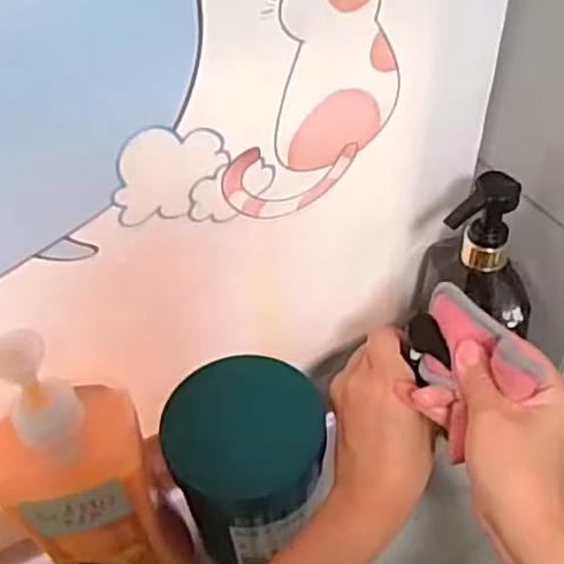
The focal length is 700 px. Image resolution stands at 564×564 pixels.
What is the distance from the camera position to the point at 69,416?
38.3 cm

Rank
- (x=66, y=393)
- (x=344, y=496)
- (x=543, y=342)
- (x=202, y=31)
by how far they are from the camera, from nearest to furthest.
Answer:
(x=202, y=31), (x=66, y=393), (x=344, y=496), (x=543, y=342)

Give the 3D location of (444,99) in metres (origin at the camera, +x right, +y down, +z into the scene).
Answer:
(0.102, -0.114, 0.442)

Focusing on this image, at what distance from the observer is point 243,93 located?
35.9 centimetres

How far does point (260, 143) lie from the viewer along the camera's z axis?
1.273 ft

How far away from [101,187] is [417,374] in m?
0.223

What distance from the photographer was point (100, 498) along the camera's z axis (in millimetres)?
395

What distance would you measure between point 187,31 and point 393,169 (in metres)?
0.187

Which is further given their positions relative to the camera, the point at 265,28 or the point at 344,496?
the point at 344,496

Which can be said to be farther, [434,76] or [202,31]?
[434,76]

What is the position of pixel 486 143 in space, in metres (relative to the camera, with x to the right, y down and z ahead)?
(0.141, -0.096, 0.488)

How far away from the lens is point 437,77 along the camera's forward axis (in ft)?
1.398

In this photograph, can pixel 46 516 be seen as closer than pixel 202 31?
No

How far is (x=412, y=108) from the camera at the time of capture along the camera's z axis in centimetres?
43.5

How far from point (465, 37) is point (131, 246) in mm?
228

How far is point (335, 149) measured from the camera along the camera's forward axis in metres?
0.424

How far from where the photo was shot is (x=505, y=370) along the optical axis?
39.2 centimetres

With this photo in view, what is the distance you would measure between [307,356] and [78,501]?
21.5cm

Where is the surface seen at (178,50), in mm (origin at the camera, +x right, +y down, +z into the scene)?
(-48, -107, 325)

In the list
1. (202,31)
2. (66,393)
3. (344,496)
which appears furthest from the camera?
(344,496)

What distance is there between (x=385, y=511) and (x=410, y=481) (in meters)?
0.026

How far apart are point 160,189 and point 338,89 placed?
0.115 metres

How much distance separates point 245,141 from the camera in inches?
15.02
